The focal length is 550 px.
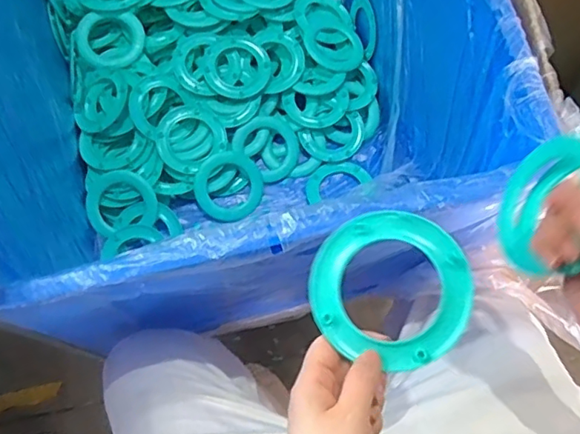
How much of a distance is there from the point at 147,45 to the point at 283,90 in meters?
0.24

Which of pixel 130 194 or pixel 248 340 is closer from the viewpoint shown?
pixel 130 194

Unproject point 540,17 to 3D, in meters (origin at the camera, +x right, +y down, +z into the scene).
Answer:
(0.284, -0.227, 0.625)

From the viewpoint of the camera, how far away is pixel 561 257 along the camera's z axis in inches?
14.23

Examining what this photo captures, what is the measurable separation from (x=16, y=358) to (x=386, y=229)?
0.96 meters

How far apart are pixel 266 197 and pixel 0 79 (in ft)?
1.32

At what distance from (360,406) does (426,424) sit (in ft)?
0.58

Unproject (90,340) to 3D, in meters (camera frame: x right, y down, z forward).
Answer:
(-0.244, 0.151, 0.674)

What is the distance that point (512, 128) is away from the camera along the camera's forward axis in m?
0.53

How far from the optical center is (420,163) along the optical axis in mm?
797

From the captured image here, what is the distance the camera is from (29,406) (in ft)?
3.35

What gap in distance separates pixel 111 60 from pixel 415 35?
0.47 meters

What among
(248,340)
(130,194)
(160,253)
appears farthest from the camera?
(248,340)

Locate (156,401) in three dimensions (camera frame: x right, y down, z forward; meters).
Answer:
(-0.134, 0.185, 0.552)

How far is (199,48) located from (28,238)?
1.508 feet

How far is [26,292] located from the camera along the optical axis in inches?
17.31

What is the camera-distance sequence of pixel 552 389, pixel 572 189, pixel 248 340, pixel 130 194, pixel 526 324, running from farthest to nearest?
pixel 248 340 → pixel 130 194 → pixel 526 324 → pixel 552 389 → pixel 572 189

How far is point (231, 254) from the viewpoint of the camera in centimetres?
44.8

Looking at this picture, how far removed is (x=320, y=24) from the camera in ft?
3.09

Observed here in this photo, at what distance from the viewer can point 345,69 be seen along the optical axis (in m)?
0.91

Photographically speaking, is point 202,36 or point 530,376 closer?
point 530,376

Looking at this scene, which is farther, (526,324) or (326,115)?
(326,115)

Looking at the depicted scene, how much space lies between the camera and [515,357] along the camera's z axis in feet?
1.76
